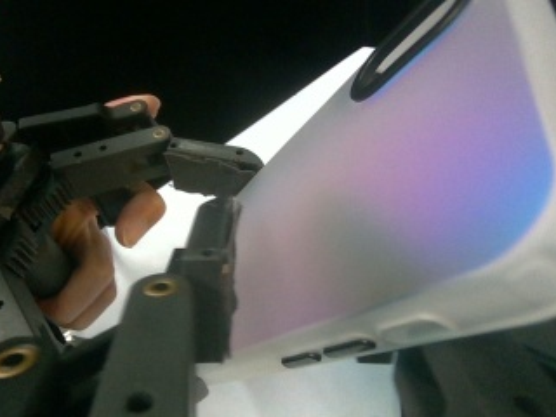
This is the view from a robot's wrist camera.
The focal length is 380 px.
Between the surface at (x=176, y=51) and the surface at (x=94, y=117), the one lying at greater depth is the surface at (x=176, y=51).
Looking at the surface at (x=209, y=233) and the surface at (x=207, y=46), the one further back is the surface at (x=207, y=46).
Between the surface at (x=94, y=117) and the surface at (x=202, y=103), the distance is 1005 mm.
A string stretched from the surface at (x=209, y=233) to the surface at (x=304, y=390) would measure 193 mm.
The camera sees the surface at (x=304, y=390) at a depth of 240 mm.
